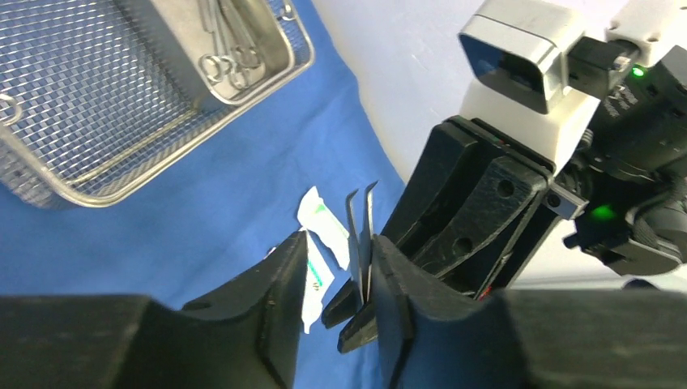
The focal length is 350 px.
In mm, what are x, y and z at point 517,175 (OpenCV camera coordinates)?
(74, -9, 149)

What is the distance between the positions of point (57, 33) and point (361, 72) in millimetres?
491

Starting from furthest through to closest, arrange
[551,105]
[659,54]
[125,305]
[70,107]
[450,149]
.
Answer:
[70,107]
[450,149]
[551,105]
[659,54]
[125,305]

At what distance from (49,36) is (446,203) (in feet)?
1.030

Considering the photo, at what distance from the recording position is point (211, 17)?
0.394m

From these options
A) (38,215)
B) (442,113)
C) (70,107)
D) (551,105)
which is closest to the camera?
(551,105)

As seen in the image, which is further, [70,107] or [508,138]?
[70,107]

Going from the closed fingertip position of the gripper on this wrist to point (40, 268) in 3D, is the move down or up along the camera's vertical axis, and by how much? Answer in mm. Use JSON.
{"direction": "down", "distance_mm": 31}

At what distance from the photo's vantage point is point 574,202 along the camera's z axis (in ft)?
0.497

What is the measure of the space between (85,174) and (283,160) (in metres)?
0.232

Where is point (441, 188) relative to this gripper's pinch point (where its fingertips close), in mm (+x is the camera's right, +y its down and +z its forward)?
(52, -22, 25)

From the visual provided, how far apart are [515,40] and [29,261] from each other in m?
0.309

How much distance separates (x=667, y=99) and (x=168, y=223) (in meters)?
0.354

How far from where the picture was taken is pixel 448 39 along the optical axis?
0.595 m

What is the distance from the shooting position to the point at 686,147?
178mm

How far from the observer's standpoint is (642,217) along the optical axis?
0.712 feet

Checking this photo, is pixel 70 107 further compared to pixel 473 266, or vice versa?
pixel 70 107

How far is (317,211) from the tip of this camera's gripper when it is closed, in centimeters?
34.7

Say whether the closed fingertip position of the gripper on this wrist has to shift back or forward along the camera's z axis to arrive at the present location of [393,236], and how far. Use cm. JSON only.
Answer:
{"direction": "forward", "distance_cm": 3.6}

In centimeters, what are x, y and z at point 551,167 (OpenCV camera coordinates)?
(9.5, -1.3, 15.9)

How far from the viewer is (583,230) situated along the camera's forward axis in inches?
9.67

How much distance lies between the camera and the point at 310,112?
53.3 cm

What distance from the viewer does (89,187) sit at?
0.265 meters

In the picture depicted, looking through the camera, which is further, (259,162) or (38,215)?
(259,162)

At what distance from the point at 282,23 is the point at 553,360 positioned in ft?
1.556

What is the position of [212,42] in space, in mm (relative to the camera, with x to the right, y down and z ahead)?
(-147, -174, 392)

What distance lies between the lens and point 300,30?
1.455 feet
